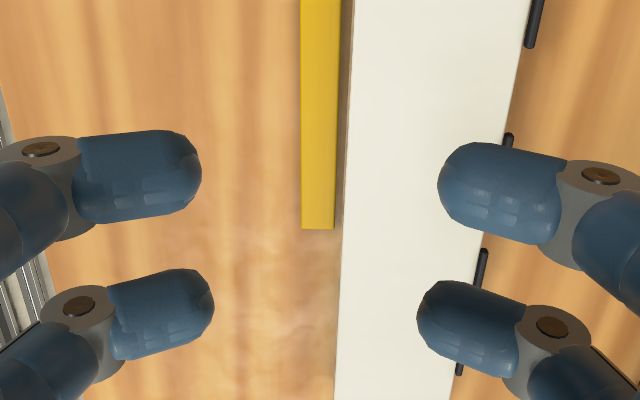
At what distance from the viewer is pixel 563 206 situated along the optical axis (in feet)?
0.318

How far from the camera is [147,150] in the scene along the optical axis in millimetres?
104

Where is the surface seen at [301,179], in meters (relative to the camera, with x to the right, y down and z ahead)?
(-0.012, -0.014, 0.353)

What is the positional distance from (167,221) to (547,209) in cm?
32.4

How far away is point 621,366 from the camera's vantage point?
43.8 cm

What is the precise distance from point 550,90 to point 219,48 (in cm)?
20.6

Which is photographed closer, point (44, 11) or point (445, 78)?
point (445, 78)

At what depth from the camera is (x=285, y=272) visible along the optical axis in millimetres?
402

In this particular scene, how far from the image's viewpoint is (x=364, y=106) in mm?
297

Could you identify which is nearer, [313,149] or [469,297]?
[469,297]

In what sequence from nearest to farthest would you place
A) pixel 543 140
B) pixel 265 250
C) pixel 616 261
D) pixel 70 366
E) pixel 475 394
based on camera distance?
pixel 616 261 < pixel 70 366 < pixel 543 140 < pixel 265 250 < pixel 475 394

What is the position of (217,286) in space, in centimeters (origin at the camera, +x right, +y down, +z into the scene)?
(-8.0, 6.7, 41.0)

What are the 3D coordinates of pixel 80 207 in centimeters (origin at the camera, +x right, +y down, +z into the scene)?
(-4.6, 0.1, 10.2)

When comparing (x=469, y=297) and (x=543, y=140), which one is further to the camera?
(x=543, y=140)

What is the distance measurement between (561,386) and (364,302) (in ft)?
0.864

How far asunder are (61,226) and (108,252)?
32.2cm

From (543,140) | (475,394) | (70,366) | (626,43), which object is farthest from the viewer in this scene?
(475,394)

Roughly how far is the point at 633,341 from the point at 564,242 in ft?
1.313

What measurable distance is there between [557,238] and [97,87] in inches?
12.25

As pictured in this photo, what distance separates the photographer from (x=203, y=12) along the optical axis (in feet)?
1.024

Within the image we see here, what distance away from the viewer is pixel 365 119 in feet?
0.988

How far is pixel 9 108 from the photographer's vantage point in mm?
345

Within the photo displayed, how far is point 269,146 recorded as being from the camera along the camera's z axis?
352 mm
